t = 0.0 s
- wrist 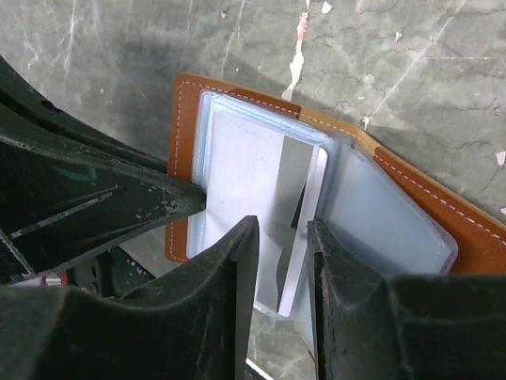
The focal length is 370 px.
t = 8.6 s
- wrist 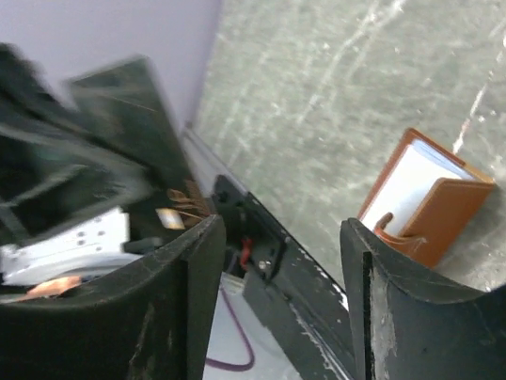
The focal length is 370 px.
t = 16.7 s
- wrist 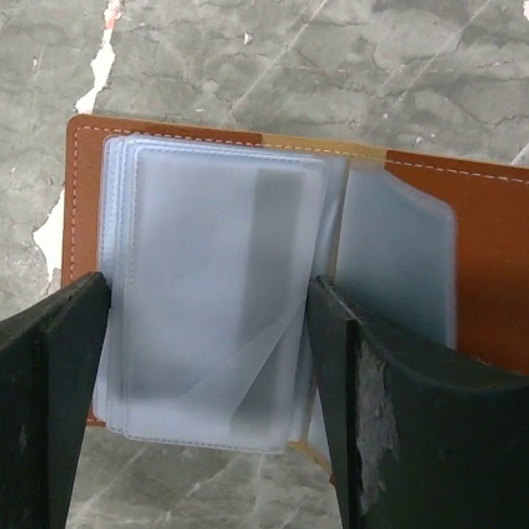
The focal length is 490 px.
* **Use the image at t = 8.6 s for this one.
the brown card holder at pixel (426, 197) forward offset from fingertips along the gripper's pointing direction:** 0.06m
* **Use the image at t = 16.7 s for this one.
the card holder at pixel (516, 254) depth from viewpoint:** 0.15m
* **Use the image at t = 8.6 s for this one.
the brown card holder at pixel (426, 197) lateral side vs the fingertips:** right
